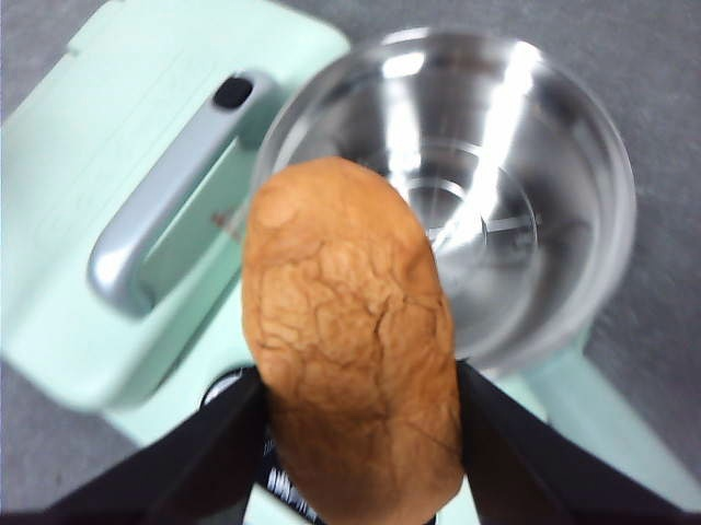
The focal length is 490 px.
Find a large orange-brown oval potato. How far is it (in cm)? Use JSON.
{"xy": [348, 323], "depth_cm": 10.4}
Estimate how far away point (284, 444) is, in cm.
11.1
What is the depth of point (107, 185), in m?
0.27
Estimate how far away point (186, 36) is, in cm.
30.2
